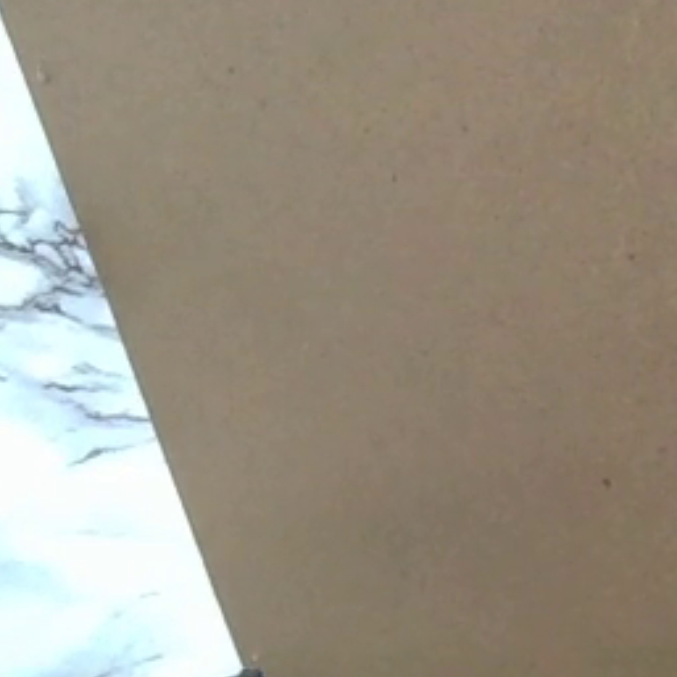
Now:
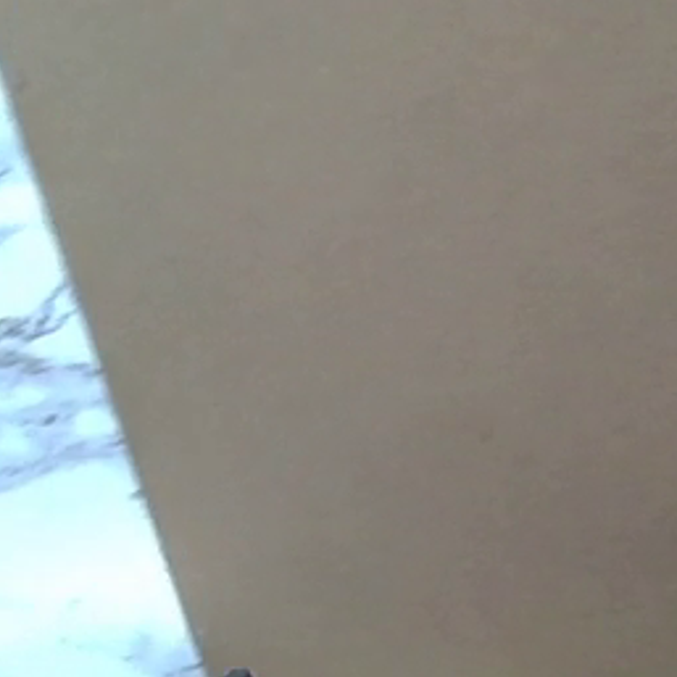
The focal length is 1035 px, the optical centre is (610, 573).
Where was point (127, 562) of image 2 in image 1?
hidden
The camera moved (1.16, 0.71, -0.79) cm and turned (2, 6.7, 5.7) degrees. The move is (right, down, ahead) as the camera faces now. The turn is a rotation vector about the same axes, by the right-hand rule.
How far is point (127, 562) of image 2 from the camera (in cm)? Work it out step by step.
Match in image 1: hidden, so can't triangulate
Depth by eye ≈ 33.9 cm
